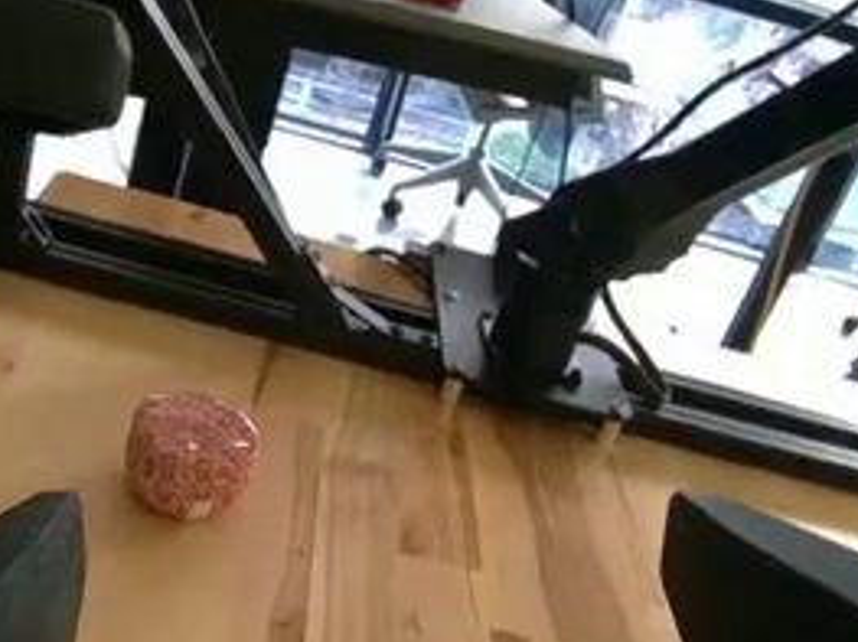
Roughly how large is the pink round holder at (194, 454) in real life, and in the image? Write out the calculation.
Real size ≈ 6.2 cm
Edge pixels: (125, 456), (256, 456)
Size in the image = 256 − 125 = 131 px
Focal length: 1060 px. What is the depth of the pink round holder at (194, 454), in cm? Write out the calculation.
Distance from the camera = focal length × real size / size in the image = 1060 × 6.2 / 131 = 50.2 cm
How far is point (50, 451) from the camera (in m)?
0.529
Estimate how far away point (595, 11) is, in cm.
303.5
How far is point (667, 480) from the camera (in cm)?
66.0
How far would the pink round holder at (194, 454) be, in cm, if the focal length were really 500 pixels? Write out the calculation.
Distance from the camera = focal length × real size / size in the image = 500 × 6.2 / 131 = 23.7 cm
